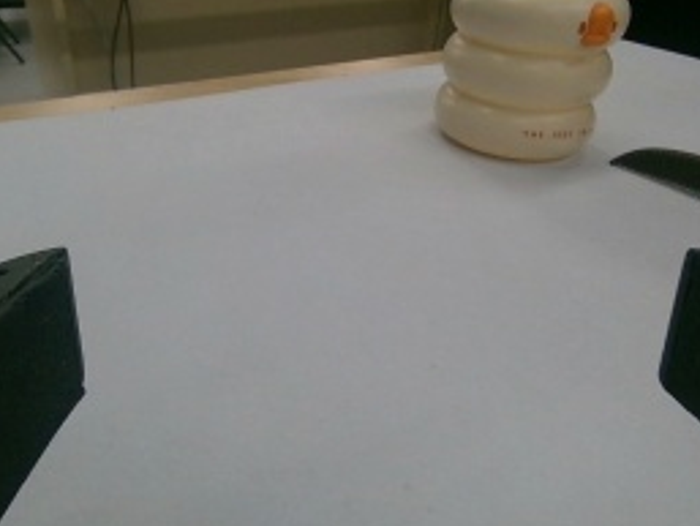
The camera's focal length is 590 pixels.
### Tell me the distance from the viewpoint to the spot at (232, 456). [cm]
18.0

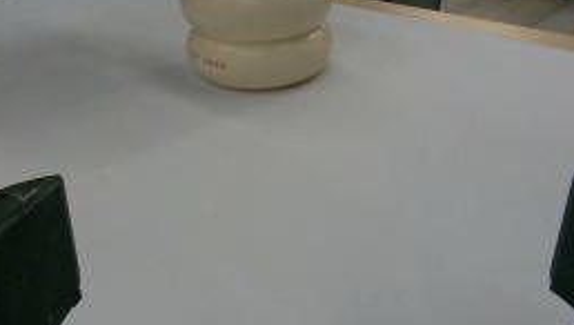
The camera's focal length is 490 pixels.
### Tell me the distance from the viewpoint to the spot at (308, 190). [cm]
23.3

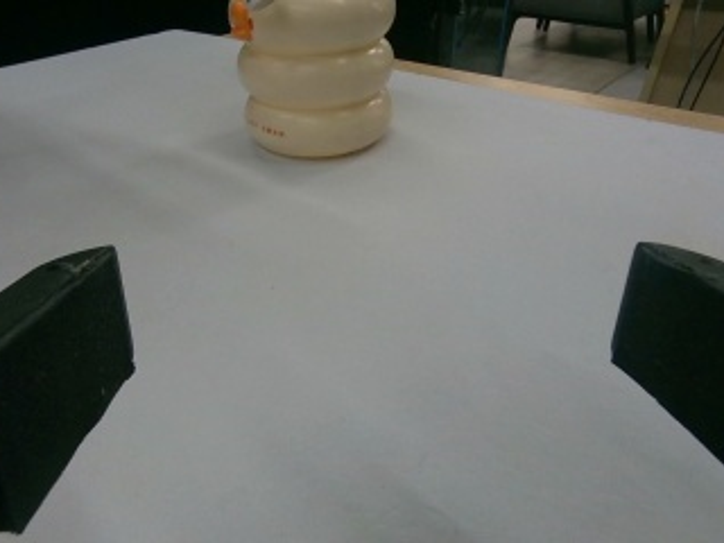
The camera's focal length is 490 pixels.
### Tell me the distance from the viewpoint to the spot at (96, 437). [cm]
15.6

